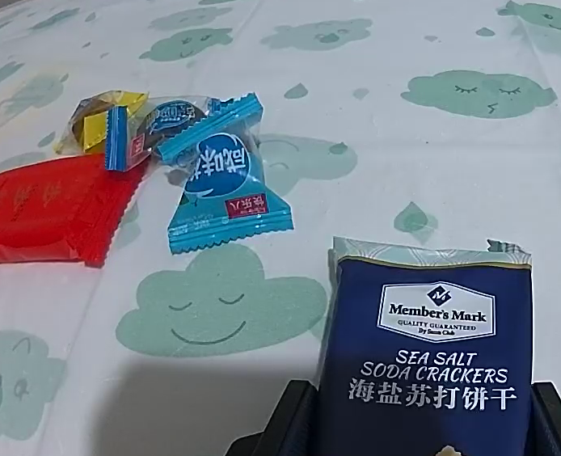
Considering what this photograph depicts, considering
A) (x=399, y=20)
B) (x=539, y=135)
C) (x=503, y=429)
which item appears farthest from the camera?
(x=399, y=20)

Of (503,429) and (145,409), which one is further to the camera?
(145,409)

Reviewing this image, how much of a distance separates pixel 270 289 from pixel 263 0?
10.61 inches

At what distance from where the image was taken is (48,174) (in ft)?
0.705

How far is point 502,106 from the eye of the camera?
0.672ft

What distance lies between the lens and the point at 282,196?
0.616ft

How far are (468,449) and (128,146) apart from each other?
0.175m

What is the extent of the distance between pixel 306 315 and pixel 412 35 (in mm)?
193

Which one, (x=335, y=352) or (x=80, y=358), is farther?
(x=80, y=358)

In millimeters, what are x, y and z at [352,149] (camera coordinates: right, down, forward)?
(28, -32, 199)

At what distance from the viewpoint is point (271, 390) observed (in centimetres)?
13.4

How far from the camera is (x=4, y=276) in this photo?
0.194 meters

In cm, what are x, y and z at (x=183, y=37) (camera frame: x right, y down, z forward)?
(-7.3, -12.9, 32.3)

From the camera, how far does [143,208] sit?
0.201 meters

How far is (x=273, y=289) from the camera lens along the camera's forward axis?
0.519 ft

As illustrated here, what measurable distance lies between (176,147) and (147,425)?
0.337 feet

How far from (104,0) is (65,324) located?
16.05 inches

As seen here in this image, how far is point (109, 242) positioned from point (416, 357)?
130mm

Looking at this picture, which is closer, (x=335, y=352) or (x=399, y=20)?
(x=335, y=352)

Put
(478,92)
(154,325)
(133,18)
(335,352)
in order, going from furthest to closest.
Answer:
(133,18)
(478,92)
(154,325)
(335,352)

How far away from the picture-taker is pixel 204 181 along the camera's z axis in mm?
170

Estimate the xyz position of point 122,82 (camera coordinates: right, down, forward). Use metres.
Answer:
(-0.103, -0.090, 0.295)

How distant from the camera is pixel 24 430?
141mm
